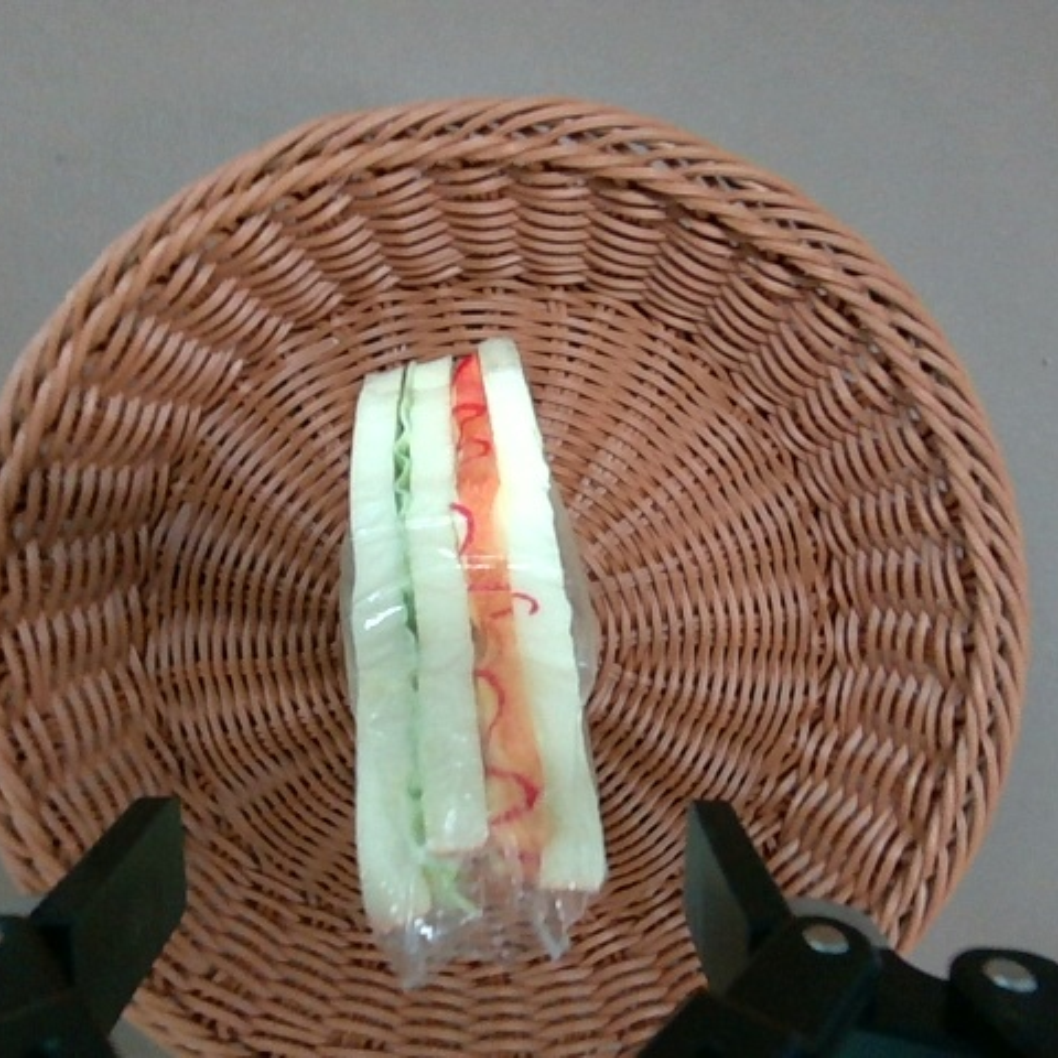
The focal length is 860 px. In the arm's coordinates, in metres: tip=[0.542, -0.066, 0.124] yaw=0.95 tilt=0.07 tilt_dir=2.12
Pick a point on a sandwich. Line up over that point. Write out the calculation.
Sandwich: at (466, 662)
Going straight down, the gripper lands at: (440, 812)
Error right in the picture ≈ 0.006 m
Error up in the picture ≈ 0.026 m
Picture right, in the arm's axes = (cos(yaw), sin(yaw)) = (cos(0.95), sin(0.95)) = (0.582, 0.813)
Picture up, in the arm's axes = (-sin(yaw), cos(yaw)) = (-0.813, 0.582)
Move = error right · picture right + error up · picture up = 0.006 · (0.582, 0.813) + 0.026 · (-0.813, 0.582) = (-0.018, 0.020) m
New position = tip + move = (0.542, -0.066) + (-0.018, 0.020) = (0.524, -0.046) m
Length of the move = √((-0.018)² + 0.020²) = 0.027 m
Lined up before moving (within 0.02 m)? 0.027 ≥ 0.02, so no
